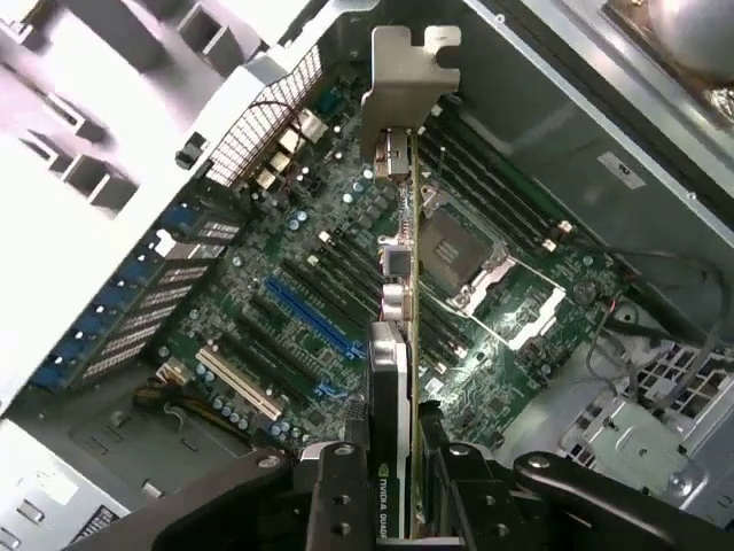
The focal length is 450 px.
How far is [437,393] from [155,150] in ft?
1.070

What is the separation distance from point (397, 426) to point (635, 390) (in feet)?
1.142

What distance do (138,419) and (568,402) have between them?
1.188 ft

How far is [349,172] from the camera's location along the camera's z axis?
1.257 ft

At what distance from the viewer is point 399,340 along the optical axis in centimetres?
14.3

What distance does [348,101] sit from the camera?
38.0 cm

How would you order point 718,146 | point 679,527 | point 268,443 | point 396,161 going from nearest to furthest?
point 679,527 → point 396,161 → point 268,443 → point 718,146

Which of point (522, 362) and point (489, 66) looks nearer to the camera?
point (489, 66)

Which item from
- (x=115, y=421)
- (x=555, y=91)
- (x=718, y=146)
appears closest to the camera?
(x=555, y=91)

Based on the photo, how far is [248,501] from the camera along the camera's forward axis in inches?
3.54

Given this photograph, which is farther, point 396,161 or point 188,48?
point 188,48

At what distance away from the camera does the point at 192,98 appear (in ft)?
1.286

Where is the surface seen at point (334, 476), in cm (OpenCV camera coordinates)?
(-0.7, 4.1, 9.4)

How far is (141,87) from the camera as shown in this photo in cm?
39.0

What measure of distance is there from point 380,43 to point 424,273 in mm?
279

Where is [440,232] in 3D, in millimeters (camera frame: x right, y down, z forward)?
(64, -42, 386)

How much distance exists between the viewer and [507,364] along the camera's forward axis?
15.61 inches

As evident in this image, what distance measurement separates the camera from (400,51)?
4.71 inches

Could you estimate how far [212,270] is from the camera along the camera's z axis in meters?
0.386

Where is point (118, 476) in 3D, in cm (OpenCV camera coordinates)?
(-14.5, 11.5, 26.2)

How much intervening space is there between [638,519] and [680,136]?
45.4 cm

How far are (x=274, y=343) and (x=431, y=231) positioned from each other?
0.166 meters

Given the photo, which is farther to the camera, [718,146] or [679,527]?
[718,146]
